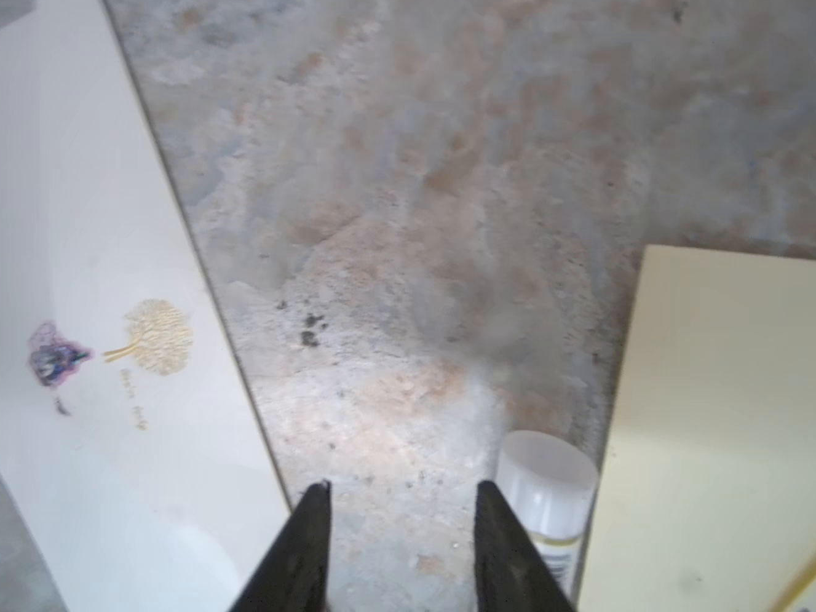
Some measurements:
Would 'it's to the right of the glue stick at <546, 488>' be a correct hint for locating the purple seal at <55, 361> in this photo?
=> no
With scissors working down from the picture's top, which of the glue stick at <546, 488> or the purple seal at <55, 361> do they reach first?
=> the purple seal
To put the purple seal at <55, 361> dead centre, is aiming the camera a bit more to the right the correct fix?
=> no
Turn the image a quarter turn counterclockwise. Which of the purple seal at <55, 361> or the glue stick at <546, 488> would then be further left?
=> the purple seal
